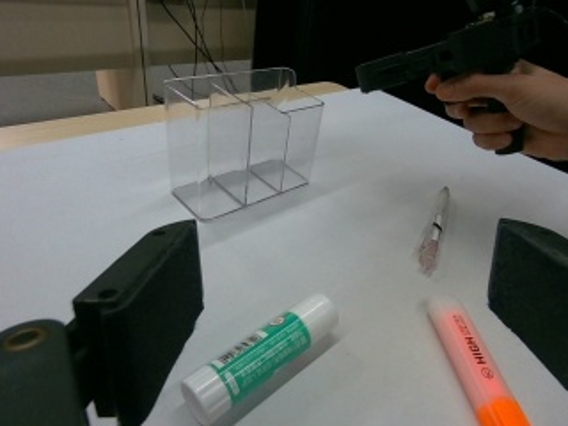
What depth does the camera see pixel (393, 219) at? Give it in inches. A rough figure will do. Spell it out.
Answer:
Fourteen inches.
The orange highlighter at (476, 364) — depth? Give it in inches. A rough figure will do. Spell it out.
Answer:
Nine inches.
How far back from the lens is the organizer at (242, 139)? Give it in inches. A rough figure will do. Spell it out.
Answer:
Twelve inches.
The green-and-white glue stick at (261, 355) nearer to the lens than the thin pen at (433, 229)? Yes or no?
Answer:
Yes.
